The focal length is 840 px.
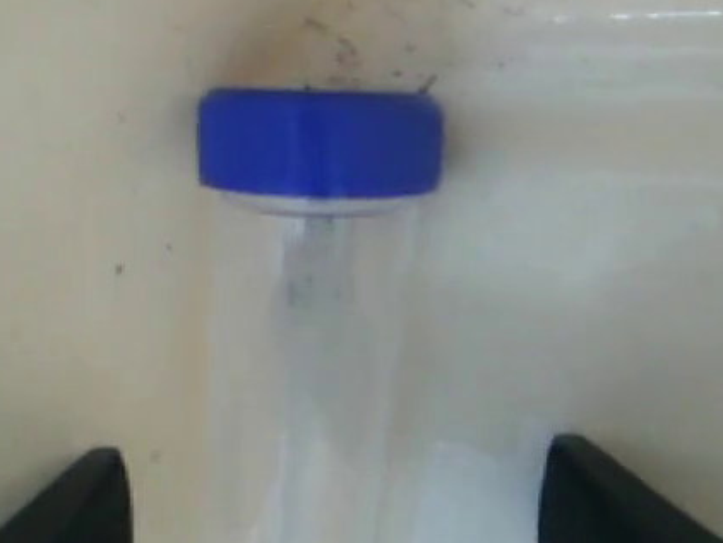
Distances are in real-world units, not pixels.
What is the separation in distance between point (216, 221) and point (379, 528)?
5.7 cm

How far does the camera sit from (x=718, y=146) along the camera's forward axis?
10.9cm

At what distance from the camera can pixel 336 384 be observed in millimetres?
132

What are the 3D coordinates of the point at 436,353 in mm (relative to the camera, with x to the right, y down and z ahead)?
(11, 13, 129)

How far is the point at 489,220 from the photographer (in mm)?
122

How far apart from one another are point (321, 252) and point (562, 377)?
0.129 feet

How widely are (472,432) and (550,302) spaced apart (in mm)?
24

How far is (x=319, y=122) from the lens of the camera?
9.5cm

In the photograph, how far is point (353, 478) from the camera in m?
0.135

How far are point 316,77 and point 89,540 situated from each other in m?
0.067

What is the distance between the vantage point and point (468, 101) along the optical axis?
11.9 cm

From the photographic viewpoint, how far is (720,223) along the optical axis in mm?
111

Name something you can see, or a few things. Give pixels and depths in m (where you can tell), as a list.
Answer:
- blue cap (319, 141): 0.096 m
- bin floor (682, 213): 0.112 m
- clear capped tube (314, 350)

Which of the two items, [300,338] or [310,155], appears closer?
[310,155]

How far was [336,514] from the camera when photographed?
0.449 ft

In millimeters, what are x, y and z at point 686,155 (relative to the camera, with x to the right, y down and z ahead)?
(42, -15, 111)
